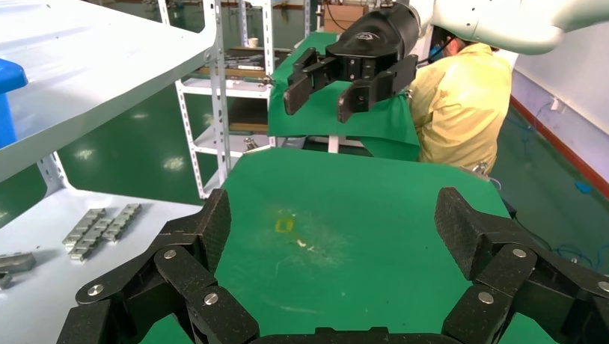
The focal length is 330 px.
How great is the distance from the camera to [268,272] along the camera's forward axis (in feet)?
1.591

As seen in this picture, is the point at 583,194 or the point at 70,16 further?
the point at 583,194

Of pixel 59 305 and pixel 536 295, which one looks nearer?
pixel 536 295

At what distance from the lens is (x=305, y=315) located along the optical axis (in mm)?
428

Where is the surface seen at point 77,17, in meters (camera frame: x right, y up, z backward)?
(-0.349, 0.238, -0.505)

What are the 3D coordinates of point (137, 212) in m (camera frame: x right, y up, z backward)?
(-0.372, -0.091, -0.725)

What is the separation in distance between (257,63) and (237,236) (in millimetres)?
1162

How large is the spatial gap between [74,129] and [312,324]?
0.361 metres

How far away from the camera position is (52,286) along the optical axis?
554mm

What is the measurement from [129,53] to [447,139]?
1098 millimetres

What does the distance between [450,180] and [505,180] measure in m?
1.893

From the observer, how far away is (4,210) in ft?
5.730

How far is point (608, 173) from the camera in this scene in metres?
2.153

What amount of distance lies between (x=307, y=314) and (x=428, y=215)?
1.012ft

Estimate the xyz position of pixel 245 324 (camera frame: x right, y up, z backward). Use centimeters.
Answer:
(-1.5, -3.7, -7.9)

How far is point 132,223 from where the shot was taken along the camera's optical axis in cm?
69.6

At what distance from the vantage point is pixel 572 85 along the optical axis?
2.582 meters

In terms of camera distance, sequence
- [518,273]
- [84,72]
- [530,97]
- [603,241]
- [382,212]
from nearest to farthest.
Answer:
1. [518,273]
2. [84,72]
3. [382,212]
4. [603,241]
5. [530,97]

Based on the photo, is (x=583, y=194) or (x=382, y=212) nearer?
(x=382, y=212)

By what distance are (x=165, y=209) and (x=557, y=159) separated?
293.2 cm

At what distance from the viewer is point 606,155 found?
86.24 inches

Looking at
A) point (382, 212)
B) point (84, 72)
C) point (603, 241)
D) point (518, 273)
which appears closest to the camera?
point (518, 273)

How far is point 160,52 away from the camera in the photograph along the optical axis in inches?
20.34
